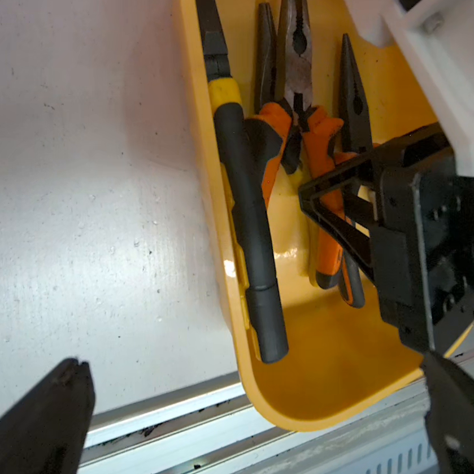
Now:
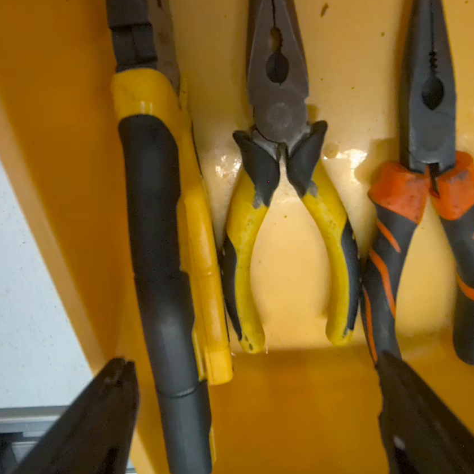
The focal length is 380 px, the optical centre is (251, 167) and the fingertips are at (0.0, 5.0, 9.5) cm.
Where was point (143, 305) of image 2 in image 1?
[237, 225]
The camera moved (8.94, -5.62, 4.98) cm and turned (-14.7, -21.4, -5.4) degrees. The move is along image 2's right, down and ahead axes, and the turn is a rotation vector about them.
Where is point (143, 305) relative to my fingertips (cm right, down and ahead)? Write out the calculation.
Match in image 1: (237, 225)
Lens distortion: small
With the camera's turn undone = (237, 225) rotated by (14.7, 21.4, 5.4) degrees = (383, 132)
Parallax in x = 383 − 143 = 240 px
Pixels from centre = 383 − 251 = 132 px
Depth = (focal length × move right − pixels from centre × move ahead) ÷ parallax = (380 × 8.94 − 132 × 4.98) ÷ 240 = (3397.2 − 657.36) ÷ 240 = 2739.84 ÷ 240 = 11.4 cm
Right of the camera ≈ -3.3 cm
Down from the camera ≈ 3.9 cm
From the fingertips = (right, down, depth) − fingertips = (-3.3, 3.9, 11.4) − (0.0, 5.0, 9.5) = (-3.3, -1.1, 1.9) cm
Between the fingers? no
